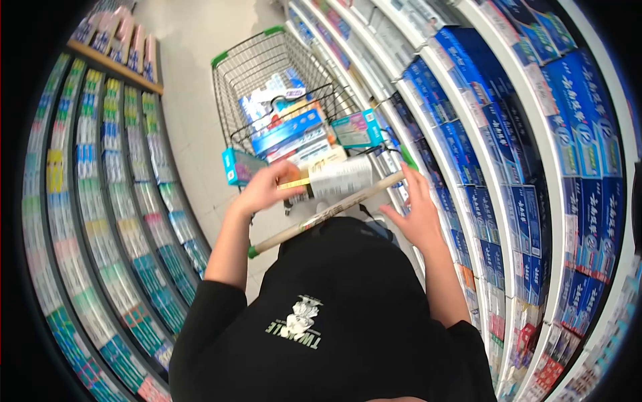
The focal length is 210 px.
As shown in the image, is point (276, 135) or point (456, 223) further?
point (456, 223)

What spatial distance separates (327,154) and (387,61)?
1.480 feet

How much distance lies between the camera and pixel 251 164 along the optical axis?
2.121ft

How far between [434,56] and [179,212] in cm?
175.6

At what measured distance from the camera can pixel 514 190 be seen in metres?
0.392

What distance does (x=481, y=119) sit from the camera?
1.283ft

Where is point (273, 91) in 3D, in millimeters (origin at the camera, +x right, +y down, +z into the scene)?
(-318, -591, 889)

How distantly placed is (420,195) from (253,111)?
0.904m

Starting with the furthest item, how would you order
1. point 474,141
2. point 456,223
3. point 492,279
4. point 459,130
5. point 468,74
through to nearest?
point 456,223, point 492,279, point 459,130, point 474,141, point 468,74

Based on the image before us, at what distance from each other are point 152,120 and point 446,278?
233.1 centimetres

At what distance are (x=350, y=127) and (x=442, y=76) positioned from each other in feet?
1.109

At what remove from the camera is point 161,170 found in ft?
3.887

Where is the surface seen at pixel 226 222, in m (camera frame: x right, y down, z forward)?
(-0.222, 0.029, 0.372)

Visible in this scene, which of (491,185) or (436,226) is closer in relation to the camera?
(436,226)

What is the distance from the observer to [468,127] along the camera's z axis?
1.442 feet

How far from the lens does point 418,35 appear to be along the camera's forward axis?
1.267ft

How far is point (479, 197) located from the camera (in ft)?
1.879

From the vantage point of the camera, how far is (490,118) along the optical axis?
0.363 m

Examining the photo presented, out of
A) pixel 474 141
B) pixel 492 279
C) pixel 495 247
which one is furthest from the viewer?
pixel 492 279

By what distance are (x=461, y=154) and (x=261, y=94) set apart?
0.956m

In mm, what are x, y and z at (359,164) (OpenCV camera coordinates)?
(49, -90, 416)

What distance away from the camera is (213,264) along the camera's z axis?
0.349 metres

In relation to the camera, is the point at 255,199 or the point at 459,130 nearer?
the point at 255,199
